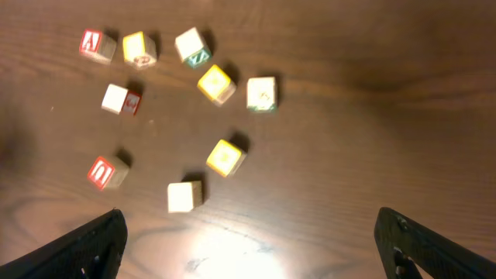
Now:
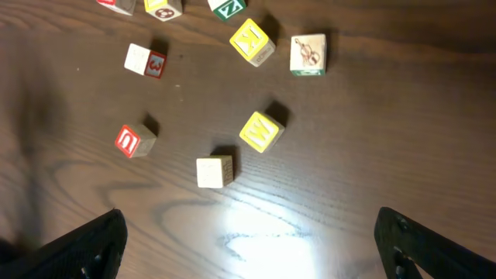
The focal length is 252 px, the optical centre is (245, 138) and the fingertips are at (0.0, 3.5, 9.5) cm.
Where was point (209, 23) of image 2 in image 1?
[180, 69]
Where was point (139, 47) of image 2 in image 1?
[117, 87]
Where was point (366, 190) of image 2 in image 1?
[317, 203]
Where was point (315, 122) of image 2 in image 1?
[272, 149]
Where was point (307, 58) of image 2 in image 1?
[261, 95]
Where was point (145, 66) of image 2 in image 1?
[122, 103]
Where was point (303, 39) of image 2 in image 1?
[258, 81]
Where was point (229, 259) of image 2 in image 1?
out of view
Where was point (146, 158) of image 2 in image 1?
[117, 189]
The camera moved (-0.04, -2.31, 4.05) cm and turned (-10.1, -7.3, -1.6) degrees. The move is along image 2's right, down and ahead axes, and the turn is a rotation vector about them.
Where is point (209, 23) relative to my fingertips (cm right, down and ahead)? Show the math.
In image 1: (180, 69)
Lens distortion: small
Without the rotation = (180, 69) rotated by (10.1, 7.3, 1.6) degrees = (213, 19)
Shift in x = 213 - 209 = 4 px, too small to triangulate
Depth by eye ≈ 28.4 cm
Right of the camera = (x - centre x) * depth / focal length = (209 - 245) * 28.4 / 252 = -4.1 cm
Down from the camera = (y - centre y) * depth / focal length = (23 - 138) * 28.4 / 252 = -13.0 cm
From the fingertips = (right, down, depth) - fingertips = (-4.1, -13.0, 28.4) - (0.0, 3.5, 9.5) = (-4.1, -16.5, 18.9) cm
Would closing now pinch that exact spot? no
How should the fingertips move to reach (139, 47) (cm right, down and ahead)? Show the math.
In image 1: (117, 87)
Lens distortion: small
Without the rotation = (117, 87) rotated by (10.1, 7.3, 1.6) degrees = (152, 40)
Shift in x = 152 - 139 = 13 px
Pixels from centre = 152 - 245 = -93 px
Depth = (focal length * move right - pixels from centre * move ahead) / shift = (252 * (-0.04) - (-93) * 4.05) / 13 = (-10.08 - (-376.65)) / 13 = 366.57 / 13 = 28.2 cm
Right of the camera = (x - centre x) * depth / focal length = (139 - 245) * 28.2 / 252 = -11.9 cm
Down from the camera = (y - centre y) * depth / focal length = (47 - 138) * 28.2 / 252 = -10.2 cm
From the fingertips = (right, down, depth) - fingertips = (-11.9, -10.2, 28.2) - (0.0, 3.5, 9.5) = (-11.9, -13.7, 18.7) cm
Would closing now pinch that exact spot? no
